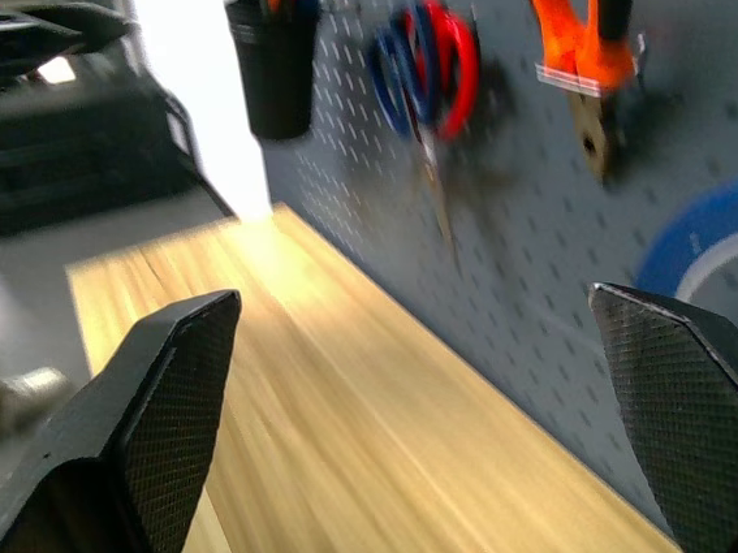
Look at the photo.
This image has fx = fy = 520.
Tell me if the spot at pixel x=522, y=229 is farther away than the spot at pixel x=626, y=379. yes
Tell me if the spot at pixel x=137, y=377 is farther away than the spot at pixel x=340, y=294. no
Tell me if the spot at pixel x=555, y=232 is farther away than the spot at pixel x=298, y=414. no
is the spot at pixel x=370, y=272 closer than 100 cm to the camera yes
